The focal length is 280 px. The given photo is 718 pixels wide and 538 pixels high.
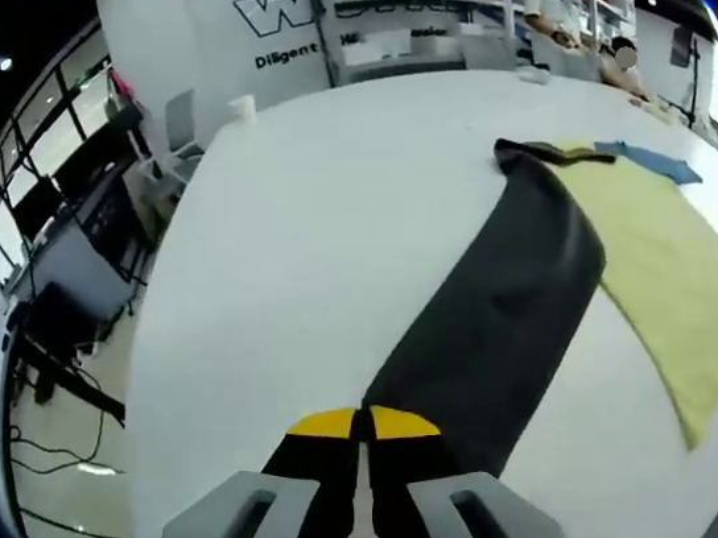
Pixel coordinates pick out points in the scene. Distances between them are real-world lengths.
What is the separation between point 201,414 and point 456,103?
0.631m

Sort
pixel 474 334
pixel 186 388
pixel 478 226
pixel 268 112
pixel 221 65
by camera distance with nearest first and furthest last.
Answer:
pixel 474 334
pixel 186 388
pixel 478 226
pixel 268 112
pixel 221 65

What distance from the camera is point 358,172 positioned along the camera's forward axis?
32.6cm

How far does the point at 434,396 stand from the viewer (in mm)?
122

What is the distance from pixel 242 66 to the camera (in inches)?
68.13

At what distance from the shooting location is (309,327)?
0.626ft

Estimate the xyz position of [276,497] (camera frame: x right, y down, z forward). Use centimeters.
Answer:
(-2.0, 5.4, 4.8)

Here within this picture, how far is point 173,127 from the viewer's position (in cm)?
146.9

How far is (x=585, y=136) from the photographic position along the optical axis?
13.43 inches

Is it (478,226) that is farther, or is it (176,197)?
(176,197)

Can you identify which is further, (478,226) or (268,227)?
(268,227)

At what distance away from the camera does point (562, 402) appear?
0.388 feet

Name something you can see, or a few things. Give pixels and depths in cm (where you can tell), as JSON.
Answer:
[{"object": "dark charcoal soft cloth garment", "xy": [495, 322], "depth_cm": 14.1}, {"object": "pale yellow flat sheet template", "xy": [672, 276]}, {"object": "white round table", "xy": [296, 202], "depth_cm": 30.5}]

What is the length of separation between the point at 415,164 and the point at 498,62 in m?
2.283

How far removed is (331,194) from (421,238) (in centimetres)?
12.3

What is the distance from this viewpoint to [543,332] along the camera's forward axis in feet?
0.439

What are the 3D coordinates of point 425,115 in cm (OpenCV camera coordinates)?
(11.7, -27.8, 44.1)

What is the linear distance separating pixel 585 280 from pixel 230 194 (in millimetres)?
420
